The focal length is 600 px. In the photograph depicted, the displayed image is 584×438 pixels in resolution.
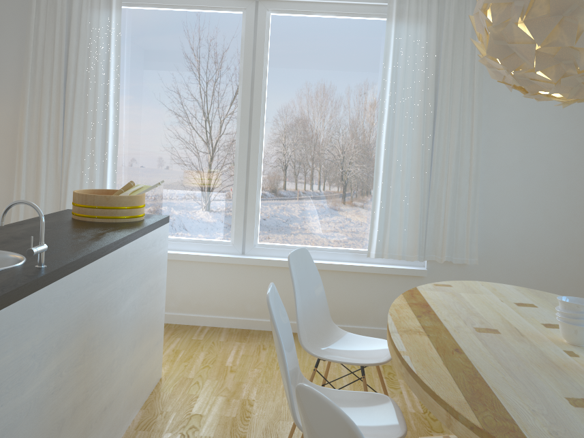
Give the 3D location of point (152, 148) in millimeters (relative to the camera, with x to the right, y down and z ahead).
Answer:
(-1068, -536, 4565)

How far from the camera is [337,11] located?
436cm

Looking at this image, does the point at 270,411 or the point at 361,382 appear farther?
the point at 361,382

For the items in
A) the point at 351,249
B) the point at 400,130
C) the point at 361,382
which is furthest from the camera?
the point at 351,249

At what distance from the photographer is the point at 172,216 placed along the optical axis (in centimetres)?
462

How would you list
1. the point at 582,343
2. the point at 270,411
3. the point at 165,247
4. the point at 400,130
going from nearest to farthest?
the point at 582,343
the point at 270,411
the point at 165,247
the point at 400,130

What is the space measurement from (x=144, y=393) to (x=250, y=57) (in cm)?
247

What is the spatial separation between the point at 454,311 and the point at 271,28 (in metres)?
2.70

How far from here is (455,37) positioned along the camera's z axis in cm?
423

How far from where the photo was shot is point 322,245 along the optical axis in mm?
4603

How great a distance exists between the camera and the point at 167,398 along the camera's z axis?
331 cm

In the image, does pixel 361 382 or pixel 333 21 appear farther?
pixel 333 21

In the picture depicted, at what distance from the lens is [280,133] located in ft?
14.8

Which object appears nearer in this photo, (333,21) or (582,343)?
(582,343)

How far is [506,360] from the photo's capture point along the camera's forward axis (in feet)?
6.69

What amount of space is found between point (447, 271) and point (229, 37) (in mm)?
2377

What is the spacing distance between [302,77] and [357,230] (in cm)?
123

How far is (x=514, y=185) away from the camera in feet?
14.5

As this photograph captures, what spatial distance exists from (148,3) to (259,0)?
0.84 m

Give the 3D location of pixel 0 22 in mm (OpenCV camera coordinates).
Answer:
(-2192, -1476, 4396)

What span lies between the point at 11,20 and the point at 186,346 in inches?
108

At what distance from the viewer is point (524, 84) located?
205cm

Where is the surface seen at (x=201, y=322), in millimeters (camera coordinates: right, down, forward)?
(-683, 776, 4604)
